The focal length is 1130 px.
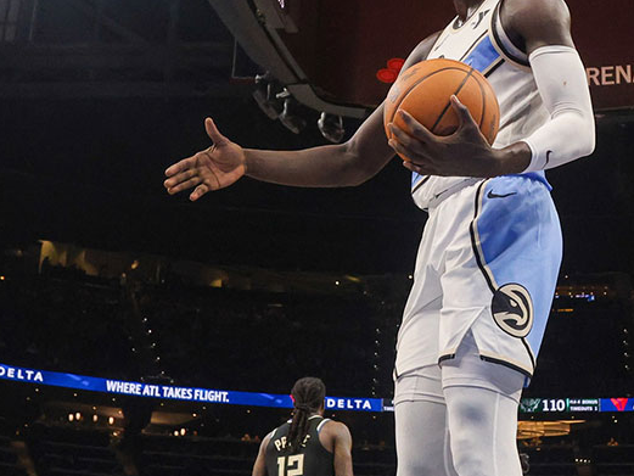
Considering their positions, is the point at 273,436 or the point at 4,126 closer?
the point at 273,436

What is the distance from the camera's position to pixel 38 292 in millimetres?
29057

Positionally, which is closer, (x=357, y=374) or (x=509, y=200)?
(x=509, y=200)

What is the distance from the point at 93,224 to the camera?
99.1 ft

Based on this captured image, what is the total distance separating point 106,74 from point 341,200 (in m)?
8.41

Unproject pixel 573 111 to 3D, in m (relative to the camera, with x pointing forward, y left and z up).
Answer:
(2.84, -0.66, 0.32)

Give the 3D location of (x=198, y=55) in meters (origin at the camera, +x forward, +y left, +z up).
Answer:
(20.22, 2.05, 3.21)

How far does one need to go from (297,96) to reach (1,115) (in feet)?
71.8

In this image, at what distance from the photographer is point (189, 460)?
2956cm

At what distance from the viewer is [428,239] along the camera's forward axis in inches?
123

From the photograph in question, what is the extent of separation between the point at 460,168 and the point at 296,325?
28.6 meters

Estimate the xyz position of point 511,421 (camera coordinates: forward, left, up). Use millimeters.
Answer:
(2832, -496, -470)

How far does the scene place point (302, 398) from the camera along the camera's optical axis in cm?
574

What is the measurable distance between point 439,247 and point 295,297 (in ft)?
95.3

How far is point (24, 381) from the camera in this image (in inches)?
1066

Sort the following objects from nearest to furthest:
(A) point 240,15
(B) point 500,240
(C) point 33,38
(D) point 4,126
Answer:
1. (B) point 500,240
2. (A) point 240,15
3. (C) point 33,38
4. (D) point 4,126

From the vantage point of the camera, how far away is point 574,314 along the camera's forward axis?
30.7 metres

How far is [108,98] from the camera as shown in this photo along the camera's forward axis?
2259 cm

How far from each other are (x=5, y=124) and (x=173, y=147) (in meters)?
3.89

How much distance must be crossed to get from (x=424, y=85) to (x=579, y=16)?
15.0 feet

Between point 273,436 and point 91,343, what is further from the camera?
point 91,343

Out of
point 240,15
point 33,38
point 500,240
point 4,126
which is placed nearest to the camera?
point 500,240

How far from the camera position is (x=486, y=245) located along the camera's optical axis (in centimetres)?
290
